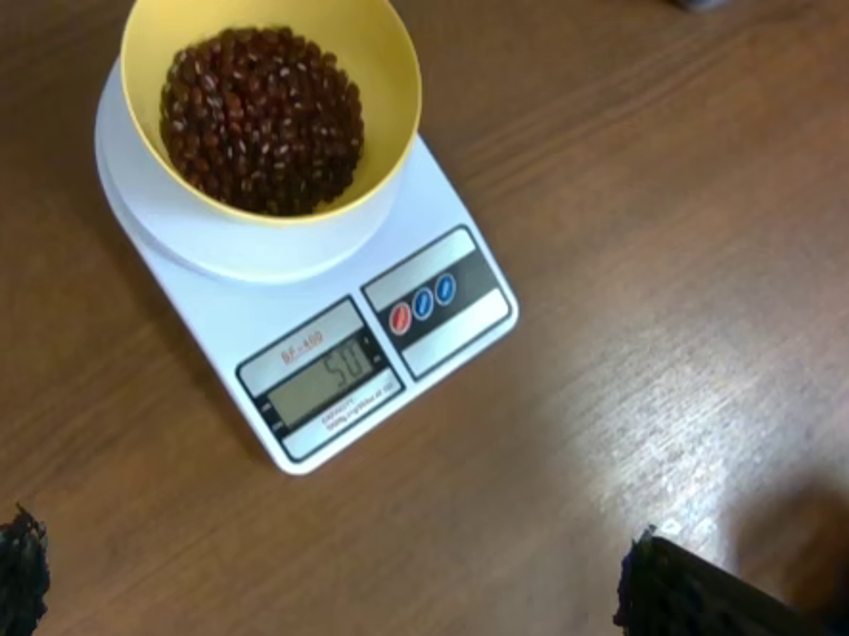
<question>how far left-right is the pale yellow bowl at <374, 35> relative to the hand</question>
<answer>1.3 centimetres to the right</answer>
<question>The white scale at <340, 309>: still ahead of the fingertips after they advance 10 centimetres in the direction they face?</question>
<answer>Yes</answer>
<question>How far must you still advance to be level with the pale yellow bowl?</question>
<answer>Roughly 23.5 centimetres</answer>
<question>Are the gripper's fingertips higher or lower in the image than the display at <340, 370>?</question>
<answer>Lower</answer>
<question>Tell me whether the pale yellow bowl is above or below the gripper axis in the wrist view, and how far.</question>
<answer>7.5 centimetres up</answer>
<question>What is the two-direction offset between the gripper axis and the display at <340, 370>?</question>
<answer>0.2 centimetres to the left, 7.4 centimetres down</answer>
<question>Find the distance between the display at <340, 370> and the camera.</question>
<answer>Roughly 30.6 centimetres</answer>
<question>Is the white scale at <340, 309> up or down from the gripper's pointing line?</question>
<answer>Down</answer>
